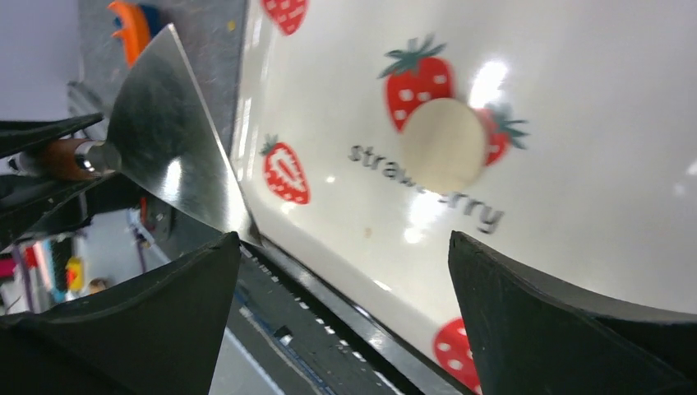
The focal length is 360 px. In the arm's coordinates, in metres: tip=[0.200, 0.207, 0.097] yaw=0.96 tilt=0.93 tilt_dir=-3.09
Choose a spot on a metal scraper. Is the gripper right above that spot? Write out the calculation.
Metal scraper: pixel (163, 135)
Spot straight below the gripper: (438, 204)
Offset right in the picture ≈ -0.084 m
Offset up in the picture ≈ 0.042 m
Picture right, in the arm's axes = (cos(yaw), sin(yaw)) = (cos(0.96), sin(0.96)) = (0.574, 0.819)
Picture up, in the arm's axes = (-sin(yaw), cos(yaw)) = (-0.819, 0.574)
Move = offset right × picture right + offset up × picture up = -0.084 × (0.574, 0.819) + 0.042 × (-0.819, 0.574) = (-0.083, -0.045) m
New position = tip + move = (0.200, 0.207) + (-0.083, -0.045) = (0.117, 0.162) m
Length of the move = √((-0.083)² + (-0.045)²) = 0.094 m
Lined up (within 0.02 m)? 0.094 ≥ 0.02, so no
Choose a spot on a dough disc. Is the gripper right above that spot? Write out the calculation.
Dough disc: pixel (444, 136)
Spot straight below the gripper: (438, 204)
Offset right in the picture ≈ 0.004 m
Offset up in the picture ≈ 0.040 m
Picture right, in the arm's axes = (cos(yaw), sin(yaw)) = (cos(0.96), sin(0.96)) = (0.574, 0.819)
Picture up, in the arm's axes = (-sin(yaw), cos(yaw)) = (-0.819, 0.574)
Move = offset right × picture right + offset up × picture up = 0.004 × (0.574, 0.819) + 0.040 × (-0.819, 0.574) = (-0.030, 0.026) m
New position = tip + move = (0.200, 0.207) + (-0.030, 0.026) = (0.170, 0.233) m
Length of the move = √((-0.030)² + 0.026²) = 0.040 m
Lined up (within 0.02 m)? 0.040 ≥ 0.02, so no
